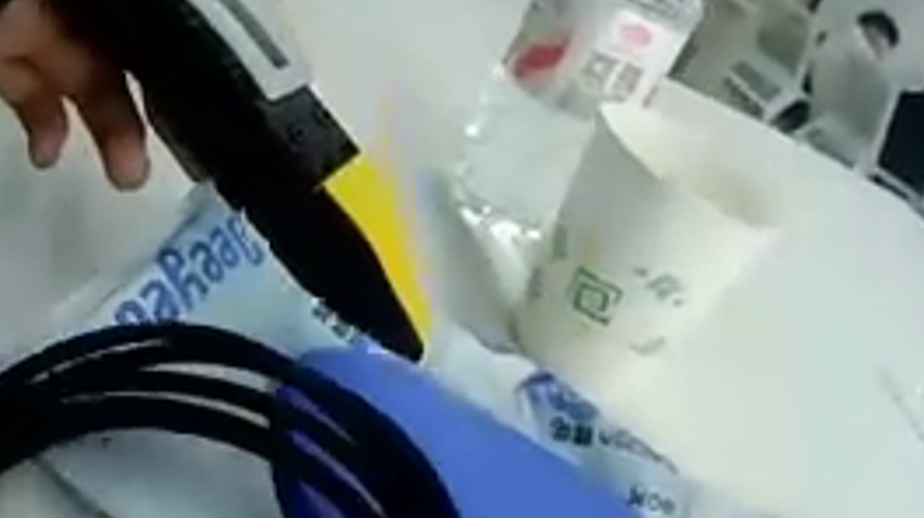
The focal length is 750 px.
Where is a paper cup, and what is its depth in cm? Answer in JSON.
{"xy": [666, 225], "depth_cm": 21.0}
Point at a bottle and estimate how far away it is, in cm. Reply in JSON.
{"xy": [610, 19], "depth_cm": 25.1}
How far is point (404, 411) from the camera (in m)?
0.194
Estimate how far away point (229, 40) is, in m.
0.160
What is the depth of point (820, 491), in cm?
27.4
